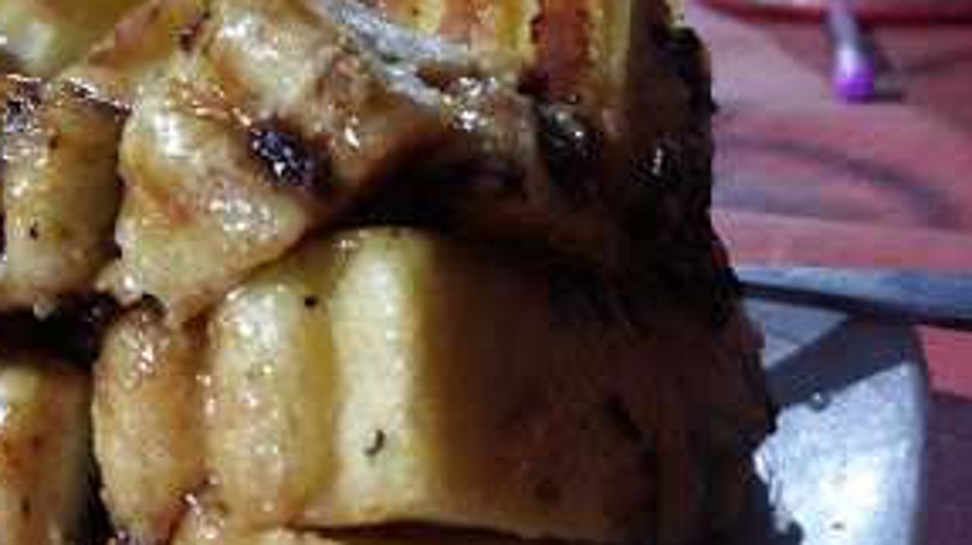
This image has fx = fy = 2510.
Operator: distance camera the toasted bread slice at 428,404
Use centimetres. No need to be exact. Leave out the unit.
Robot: 25
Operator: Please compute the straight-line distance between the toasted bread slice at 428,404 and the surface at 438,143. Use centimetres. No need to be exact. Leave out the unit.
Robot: 3
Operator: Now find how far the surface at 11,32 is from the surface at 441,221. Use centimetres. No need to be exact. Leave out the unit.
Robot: 6
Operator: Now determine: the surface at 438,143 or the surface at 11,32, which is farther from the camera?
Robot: surface at 11,32
